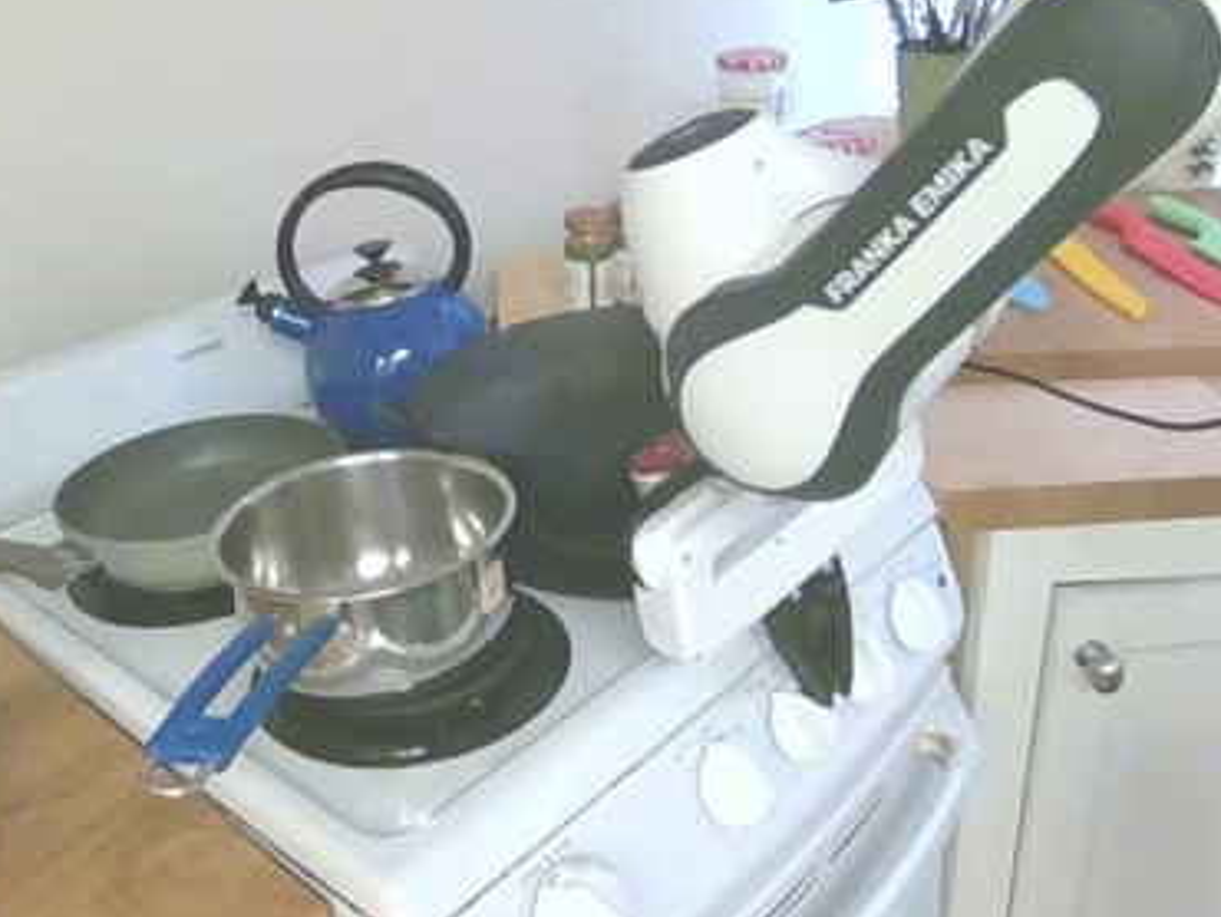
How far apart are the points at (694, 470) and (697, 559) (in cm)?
4.5
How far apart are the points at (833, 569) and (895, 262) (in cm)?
31.3
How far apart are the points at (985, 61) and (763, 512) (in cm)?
31.4
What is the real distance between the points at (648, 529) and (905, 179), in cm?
25.9
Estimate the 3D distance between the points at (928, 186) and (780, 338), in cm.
8.4
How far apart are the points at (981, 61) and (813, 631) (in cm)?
39.3
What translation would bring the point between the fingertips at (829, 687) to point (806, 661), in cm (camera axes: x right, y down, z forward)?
-1.9, -2.1, -2.2
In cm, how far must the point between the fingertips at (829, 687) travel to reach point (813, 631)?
5.6
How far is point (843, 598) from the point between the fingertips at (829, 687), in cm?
6.2
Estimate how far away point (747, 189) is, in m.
0.590
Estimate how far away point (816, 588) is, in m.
0.720
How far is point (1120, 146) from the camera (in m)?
0.398
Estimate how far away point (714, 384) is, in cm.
51.3
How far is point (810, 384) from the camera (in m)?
0.488
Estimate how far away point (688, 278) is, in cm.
61.0
